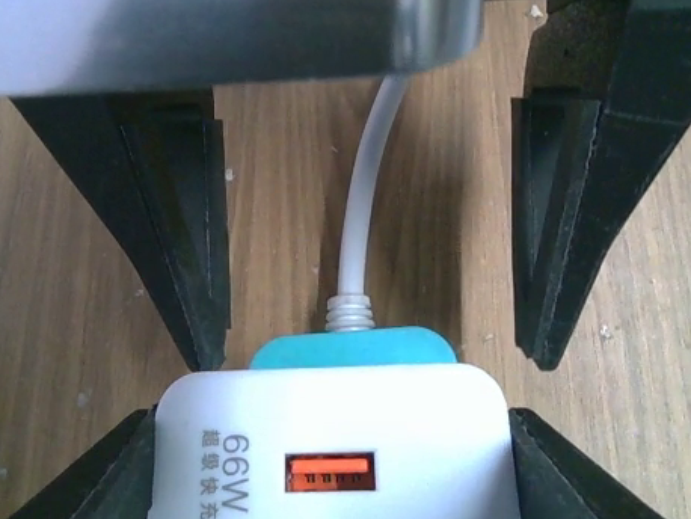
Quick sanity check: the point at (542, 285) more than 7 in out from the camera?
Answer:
no
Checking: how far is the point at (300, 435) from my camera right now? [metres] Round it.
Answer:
0.08 m
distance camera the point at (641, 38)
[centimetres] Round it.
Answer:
9 cm
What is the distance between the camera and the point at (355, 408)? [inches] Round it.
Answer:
3 in
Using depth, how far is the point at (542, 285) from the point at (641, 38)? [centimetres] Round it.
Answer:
5 cm
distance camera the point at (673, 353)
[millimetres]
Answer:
164 mm
